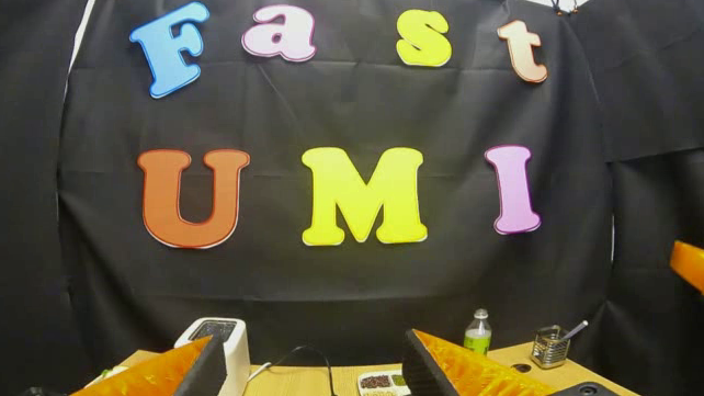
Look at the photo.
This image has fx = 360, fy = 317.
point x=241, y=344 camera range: 65.4cm
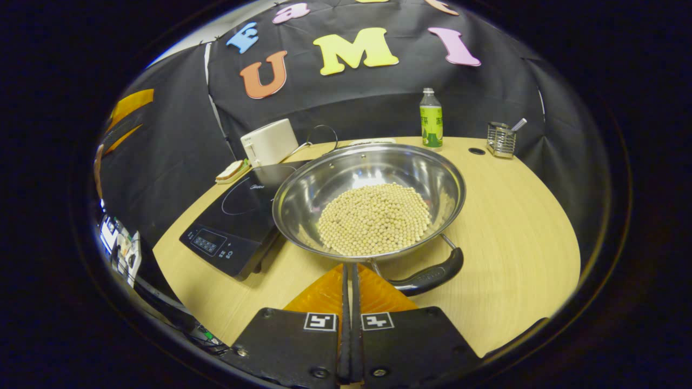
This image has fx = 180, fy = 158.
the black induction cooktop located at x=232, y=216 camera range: 28.0cm
